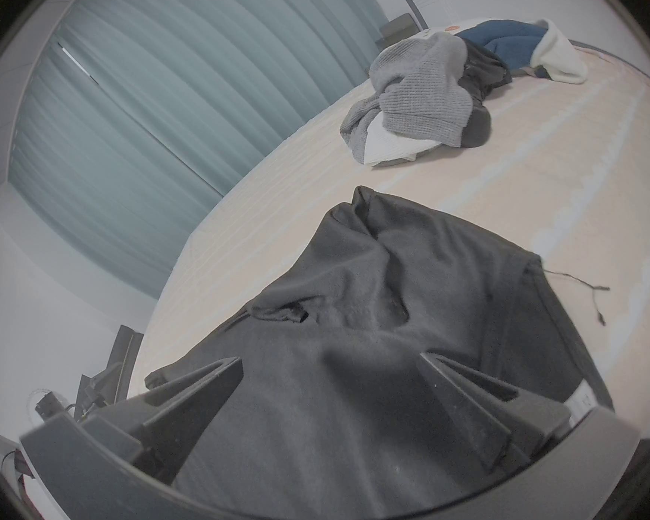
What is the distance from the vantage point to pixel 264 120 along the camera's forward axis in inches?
40.87

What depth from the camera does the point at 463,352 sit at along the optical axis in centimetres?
8.2

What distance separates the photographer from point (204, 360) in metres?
0.20

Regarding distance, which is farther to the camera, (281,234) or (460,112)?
(281,234)

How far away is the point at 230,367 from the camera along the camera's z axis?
0.08 meters

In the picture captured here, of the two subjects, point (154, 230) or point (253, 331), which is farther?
point (154, 230)

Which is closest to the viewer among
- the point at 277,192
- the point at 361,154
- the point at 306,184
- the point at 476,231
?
the point at 476,231

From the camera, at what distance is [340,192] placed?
241 millimetres

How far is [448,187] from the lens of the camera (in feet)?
0.49

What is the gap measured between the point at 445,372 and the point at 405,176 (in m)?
0.19

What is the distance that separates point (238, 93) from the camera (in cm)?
88.9

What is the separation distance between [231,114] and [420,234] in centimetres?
138.2

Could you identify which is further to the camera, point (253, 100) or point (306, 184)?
point (253, 100)

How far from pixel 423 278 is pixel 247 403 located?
181mm

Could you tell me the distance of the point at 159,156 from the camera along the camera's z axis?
0.98 meters

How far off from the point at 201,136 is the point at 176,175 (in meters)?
0.34

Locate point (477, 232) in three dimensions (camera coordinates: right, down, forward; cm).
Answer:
(9.8, -1.8, 10.4)

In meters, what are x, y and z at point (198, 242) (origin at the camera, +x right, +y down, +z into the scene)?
(-0.565, -0.081, 0.764)

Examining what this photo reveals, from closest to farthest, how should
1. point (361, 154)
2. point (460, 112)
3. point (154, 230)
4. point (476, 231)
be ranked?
point (476, 231)
point (460, 112)
point (361, 154)
point (154, 230)

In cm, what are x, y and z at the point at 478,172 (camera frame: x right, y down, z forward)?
(14.0, -8.0, 13.8)

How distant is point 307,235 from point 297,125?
48.40 inches

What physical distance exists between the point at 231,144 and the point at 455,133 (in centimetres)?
136.2

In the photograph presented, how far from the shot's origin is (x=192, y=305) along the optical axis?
0.36 m
